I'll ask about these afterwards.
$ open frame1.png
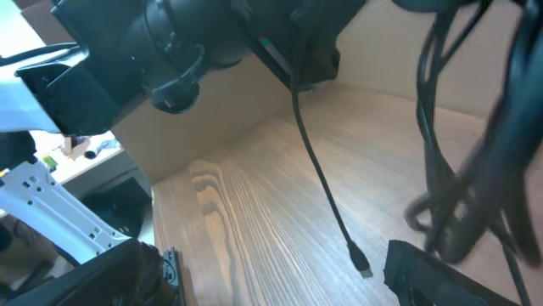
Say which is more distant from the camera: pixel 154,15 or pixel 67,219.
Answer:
Pixel 67,219
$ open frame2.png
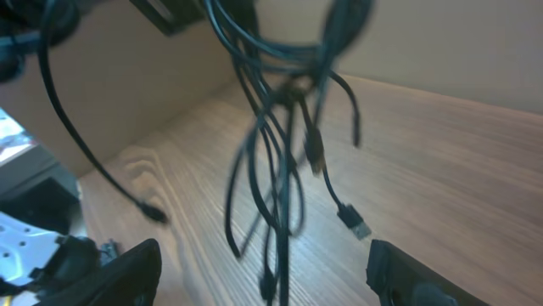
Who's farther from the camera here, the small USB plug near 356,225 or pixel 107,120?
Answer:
Pixel 107,120
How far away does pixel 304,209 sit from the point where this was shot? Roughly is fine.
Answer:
20 inches
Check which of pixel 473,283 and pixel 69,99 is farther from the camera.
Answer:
Pixel 69,99
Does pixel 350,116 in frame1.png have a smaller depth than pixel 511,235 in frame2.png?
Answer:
No
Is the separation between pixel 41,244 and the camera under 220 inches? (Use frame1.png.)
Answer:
Yes
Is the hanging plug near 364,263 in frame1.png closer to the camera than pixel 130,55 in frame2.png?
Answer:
Yes
